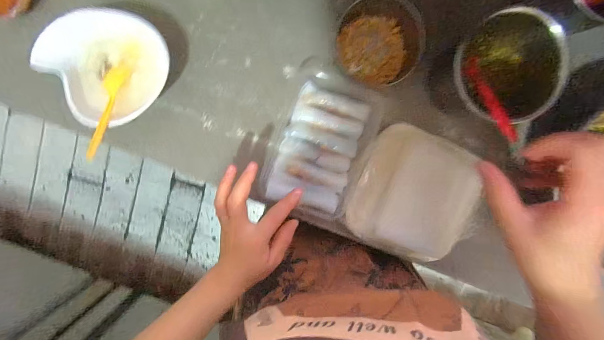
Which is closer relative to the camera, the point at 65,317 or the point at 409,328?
the point at 409,328

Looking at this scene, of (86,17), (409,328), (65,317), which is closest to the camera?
(409,328)

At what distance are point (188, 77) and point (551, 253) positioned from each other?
16.05 inches

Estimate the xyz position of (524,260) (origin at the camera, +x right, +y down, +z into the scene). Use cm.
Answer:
(17.4, 7.1, 21.4)

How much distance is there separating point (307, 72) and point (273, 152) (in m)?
0.115

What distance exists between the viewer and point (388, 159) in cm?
35.0

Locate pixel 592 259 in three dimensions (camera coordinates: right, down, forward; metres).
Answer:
(0.211, 0.065, 0.200)

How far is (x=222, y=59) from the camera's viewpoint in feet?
1.163

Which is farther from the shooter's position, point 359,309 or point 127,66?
point 127,66

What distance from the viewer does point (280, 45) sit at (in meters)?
0.356

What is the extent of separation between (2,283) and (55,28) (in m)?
1.229

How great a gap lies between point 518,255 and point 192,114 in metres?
0.375

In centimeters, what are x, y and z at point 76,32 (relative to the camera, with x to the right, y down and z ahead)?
(-25.6, -15.6, 31.1)

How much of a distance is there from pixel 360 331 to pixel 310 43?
0.324 meters

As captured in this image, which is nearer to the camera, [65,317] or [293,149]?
[293,149]

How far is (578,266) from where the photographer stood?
200mm

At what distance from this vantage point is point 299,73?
0.361 m

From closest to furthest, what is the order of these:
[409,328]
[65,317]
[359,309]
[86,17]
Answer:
[409,328]
[359,309]
[86,17]
[65,317]

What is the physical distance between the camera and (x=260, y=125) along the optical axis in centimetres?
36.6

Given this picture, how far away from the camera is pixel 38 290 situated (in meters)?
1.109

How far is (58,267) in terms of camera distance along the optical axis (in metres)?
1.208

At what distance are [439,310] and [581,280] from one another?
0.335 ft

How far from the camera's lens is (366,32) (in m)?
0.350
